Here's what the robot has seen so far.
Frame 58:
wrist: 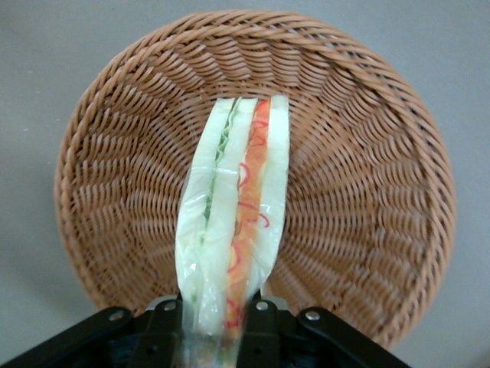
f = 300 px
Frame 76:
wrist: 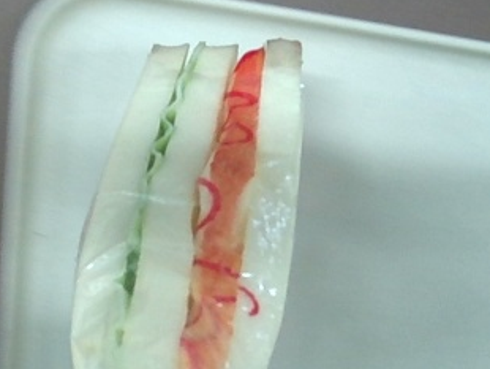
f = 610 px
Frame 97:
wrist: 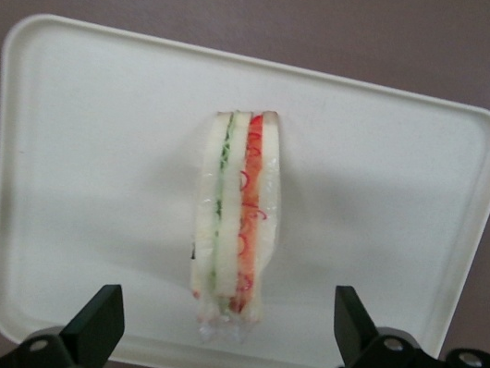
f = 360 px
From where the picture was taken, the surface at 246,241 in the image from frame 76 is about 12.6cm away.
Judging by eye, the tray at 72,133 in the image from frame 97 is 28.0cm from the camera.
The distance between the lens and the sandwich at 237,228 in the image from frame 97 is 22.8cm.
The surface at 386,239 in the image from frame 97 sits 29.6cm from the camera.
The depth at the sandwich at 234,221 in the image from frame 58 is 14.9cm.
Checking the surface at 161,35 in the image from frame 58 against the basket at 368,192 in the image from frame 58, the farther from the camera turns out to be the basket at 368,192 in the image from frame 58.
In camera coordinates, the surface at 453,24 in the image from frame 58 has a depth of 21.7cm.
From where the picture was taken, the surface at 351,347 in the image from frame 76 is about 26.7cm away.
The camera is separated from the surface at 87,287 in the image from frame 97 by 30.9cm.
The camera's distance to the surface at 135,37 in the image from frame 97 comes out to 26.2cm.
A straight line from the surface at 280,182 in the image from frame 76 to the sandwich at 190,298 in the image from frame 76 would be 3.2cm long.
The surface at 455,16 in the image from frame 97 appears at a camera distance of 25.5cm.
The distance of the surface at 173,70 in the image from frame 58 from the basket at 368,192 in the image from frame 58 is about 17.8cm.
